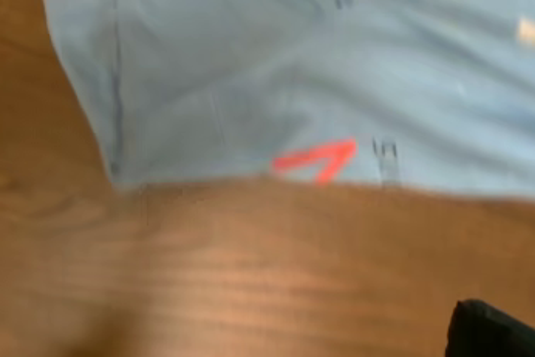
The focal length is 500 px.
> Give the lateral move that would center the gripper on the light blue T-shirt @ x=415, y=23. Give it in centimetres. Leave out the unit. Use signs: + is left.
-12.2
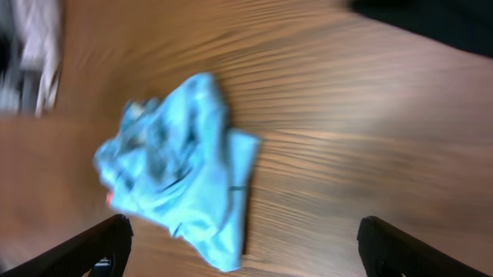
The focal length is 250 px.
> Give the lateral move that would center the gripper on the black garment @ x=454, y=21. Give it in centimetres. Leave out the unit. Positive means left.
-17.2
